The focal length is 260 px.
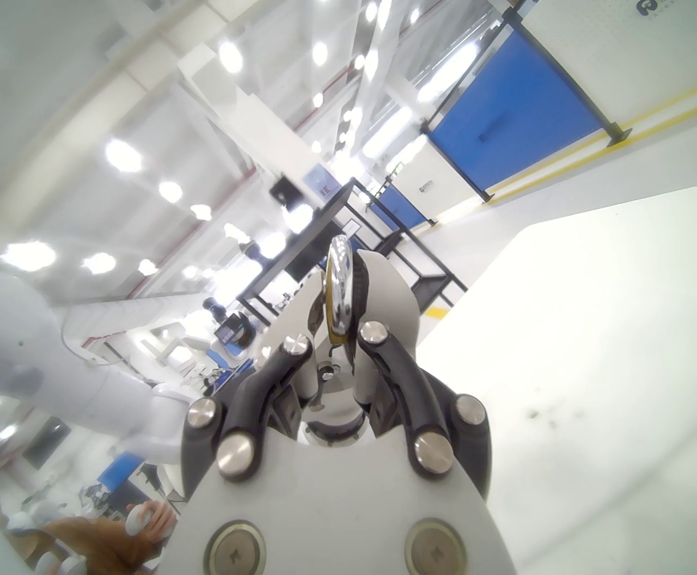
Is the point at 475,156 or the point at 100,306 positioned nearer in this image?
the point at 475,156

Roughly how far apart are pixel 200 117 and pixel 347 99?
2309 mm

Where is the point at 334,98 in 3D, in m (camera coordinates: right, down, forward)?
(-0.126, -2.582, 3.731)

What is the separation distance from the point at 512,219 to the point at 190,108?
10.100ft

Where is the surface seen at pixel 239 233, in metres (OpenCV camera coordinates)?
(-1.839, -0.753, 4.639)

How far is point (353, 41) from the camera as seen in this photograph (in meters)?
3.11

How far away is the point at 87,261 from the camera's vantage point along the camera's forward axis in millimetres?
2774

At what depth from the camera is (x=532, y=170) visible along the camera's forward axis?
245.3 cm

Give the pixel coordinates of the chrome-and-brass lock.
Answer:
(338,289)

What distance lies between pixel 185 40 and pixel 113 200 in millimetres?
1670

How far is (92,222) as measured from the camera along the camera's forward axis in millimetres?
2465

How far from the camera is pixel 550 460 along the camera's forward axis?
0.23m

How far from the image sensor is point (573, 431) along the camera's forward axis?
233mm

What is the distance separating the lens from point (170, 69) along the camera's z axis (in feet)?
5.47

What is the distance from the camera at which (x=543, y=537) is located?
0.19m

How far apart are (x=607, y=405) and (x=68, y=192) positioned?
320.4 centimetres

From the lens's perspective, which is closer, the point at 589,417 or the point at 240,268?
the point at 589,417

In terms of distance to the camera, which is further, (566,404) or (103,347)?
(103,347)
